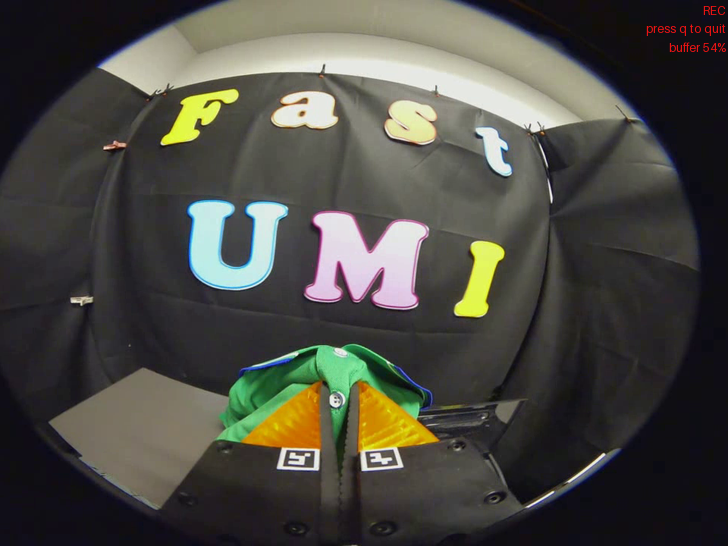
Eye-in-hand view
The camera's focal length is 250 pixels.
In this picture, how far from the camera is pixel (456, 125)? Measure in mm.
778 millimetres

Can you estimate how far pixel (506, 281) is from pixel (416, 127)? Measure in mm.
731 millimetres

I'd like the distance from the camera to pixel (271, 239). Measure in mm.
703 millimetres

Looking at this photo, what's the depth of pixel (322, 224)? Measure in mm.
727 millimetres

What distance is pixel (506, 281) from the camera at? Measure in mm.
833 millimetres

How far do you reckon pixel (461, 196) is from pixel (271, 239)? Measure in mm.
657 millimetres

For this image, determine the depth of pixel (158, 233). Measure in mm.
631 millimetres

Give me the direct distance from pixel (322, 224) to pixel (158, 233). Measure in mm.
584 millimetres

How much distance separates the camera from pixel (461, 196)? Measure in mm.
792 millimetres

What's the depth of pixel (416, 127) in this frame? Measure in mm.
752 millimetres

